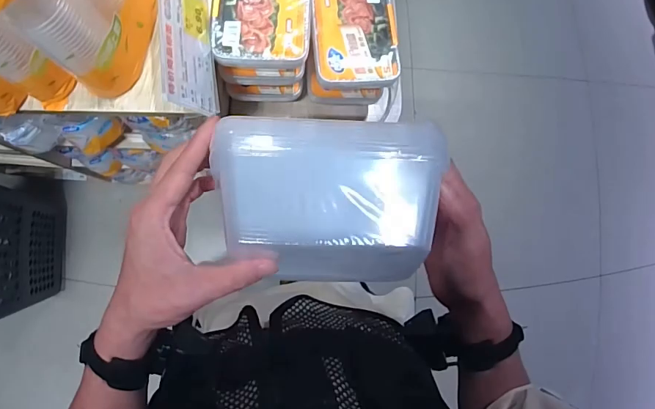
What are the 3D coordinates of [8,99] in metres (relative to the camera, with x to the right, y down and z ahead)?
(-0.363, -0.104, 0.412)

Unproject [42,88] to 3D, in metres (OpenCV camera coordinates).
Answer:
(-0.317, -0.117, 0.418)

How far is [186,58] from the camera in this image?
1.390 feet

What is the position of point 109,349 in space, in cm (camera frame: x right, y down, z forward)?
(-16.1, 11.8, 30.4)

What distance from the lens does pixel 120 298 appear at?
0.975 ft

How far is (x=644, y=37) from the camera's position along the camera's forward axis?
5.419 feet

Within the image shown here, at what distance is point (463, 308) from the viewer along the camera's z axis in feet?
1.203

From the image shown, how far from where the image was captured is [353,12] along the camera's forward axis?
0.581m

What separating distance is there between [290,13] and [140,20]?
0.177 metres

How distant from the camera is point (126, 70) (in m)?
0.443

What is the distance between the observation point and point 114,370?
31.3cm

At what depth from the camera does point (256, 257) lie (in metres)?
0.315

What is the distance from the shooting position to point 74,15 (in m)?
0.326
